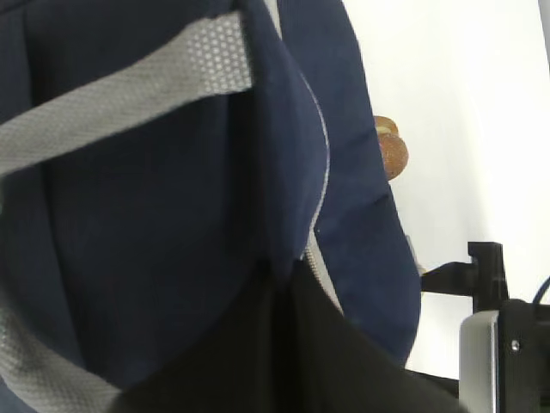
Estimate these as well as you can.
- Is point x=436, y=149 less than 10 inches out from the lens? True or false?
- False.
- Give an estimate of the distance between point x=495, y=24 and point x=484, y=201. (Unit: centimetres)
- My estimate is 23.5 centimetres.
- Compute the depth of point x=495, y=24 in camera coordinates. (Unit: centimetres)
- Depth: 55.2 centimetres.
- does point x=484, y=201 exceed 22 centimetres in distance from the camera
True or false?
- True.
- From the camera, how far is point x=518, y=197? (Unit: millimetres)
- The depth is 552 millimetres.
